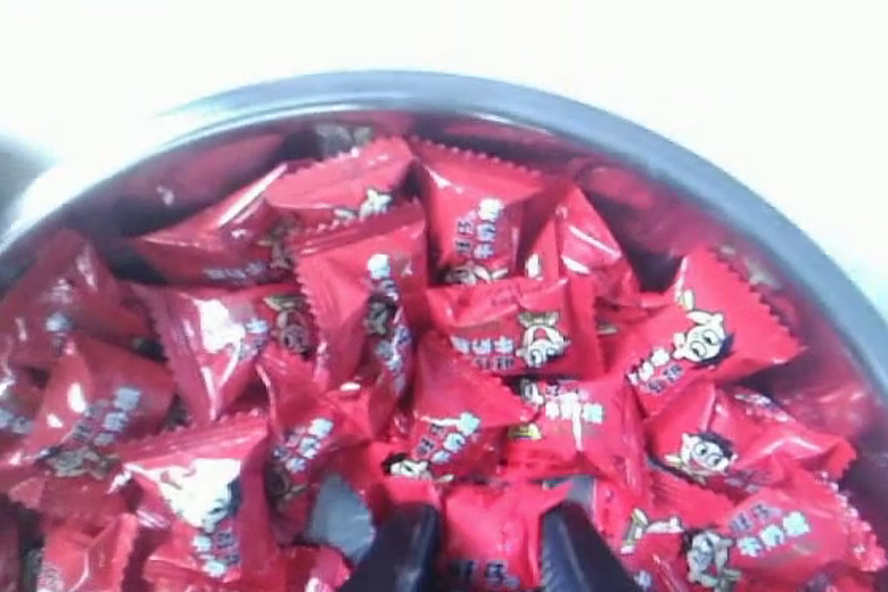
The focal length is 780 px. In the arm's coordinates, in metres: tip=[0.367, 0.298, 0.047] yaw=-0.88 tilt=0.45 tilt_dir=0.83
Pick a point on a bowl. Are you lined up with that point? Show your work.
Bowl: at (856, 385)
Spot straight below the gripper: (499, 517)
Gap right in the image ≈ 0.070 m
Gap up in the image ≈ 0.030 m
Image right, in the arm's axes = (cos(yaw), sin(yaw)) = (cos(-0.88), sin(-0.88)) = (0.637, -0.771)
Image up, in the arm's axes = (-sin(yaw), cos(yaw)) = (0.771, 0.637)
Move = gap right × image right + gap up × image up = 0.070 × (0.637, -0.771) + 0.030 × (0.771, 0.637) = (0.068, -0.035) m
New position = tip + move = (0.367, 0.298) + (0.068, -0.035) = (0.435, 0.263) m
Length of the move = √(0.068² + (-0.035)²) = 0.076 m
Lined up (within 0.02 m)? 0.076 ≥ 0.02, so no
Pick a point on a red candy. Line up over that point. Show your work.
Red candy: at (83, 568)
Spot straight below the gripper: (499, 517)
Gap right in the image ≈ -0.087 m
Gap up in the image ≈ -0.011 m
Image right, in the arm's axes = (cos(yaw), sin(yaw)) = (cos(-0.88), sin(-0.88)) = (0.637, -0.771)
Image up, in the arm's axes = (-sin(yaw), cos(yaw)) = (0.771, 0.637)
Move = gap right × image right + gap up × image up = -0.087 × (0.637, -0.771) + (-0.011) × (0.771, 0.637) = (-0.064, 0.060) m
New position = tip + move = (0.367, 0.298) + (-0.064, 0.060) = (0.303, 0.358) m
Length of the move = √((-0.064)² + 0.060²) = 0.088 m
Lined up to begin with (within 0.02 m)? 0.088 ≥ 0.02, so no
